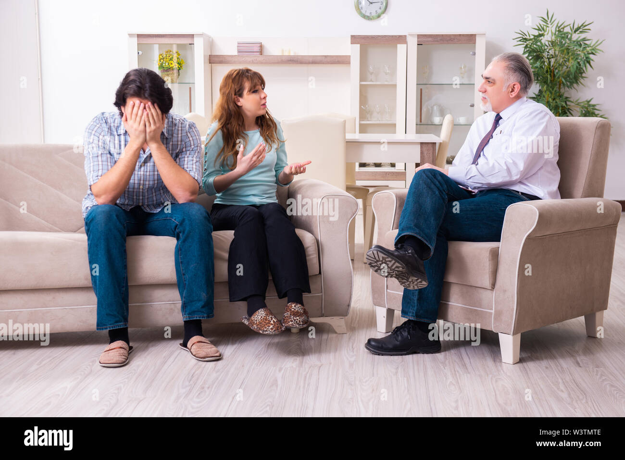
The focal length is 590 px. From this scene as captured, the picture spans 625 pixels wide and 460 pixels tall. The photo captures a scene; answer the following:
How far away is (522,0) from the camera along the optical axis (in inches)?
222

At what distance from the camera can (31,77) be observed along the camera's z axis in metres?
5.75

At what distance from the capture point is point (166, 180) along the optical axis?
208 centimetres

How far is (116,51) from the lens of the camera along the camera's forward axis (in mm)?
5840

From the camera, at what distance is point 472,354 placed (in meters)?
2.04

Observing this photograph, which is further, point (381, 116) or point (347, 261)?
point (381, 116)

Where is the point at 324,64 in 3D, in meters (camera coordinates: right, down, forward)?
(0.11, -1.59, 5.66)

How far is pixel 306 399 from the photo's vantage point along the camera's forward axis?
1.64 metres

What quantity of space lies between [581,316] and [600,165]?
59 cm

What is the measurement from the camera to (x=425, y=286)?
1.90m

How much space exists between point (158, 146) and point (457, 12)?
4.48 metres

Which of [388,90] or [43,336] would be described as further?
[388,90]

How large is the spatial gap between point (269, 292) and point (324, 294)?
0.21 m

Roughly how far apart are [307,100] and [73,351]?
13.9 feet

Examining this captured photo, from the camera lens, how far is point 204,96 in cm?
555

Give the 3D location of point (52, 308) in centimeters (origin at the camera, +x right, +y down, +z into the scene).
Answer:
(-89, 27, 203)

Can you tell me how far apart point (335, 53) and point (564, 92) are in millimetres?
2181

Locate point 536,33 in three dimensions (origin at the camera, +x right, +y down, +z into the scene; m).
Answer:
(2.14, -1.87, 5.64)

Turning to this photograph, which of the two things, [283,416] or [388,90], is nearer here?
[283,416]

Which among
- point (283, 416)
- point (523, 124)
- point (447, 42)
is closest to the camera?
point (283, 416)

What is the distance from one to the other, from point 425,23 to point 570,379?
463 cm

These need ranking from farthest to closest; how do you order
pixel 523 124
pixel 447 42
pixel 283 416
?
1. pixel 447 42
2. pixel 523 124
3. pixel 283 416

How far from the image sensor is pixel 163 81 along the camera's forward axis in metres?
2.11
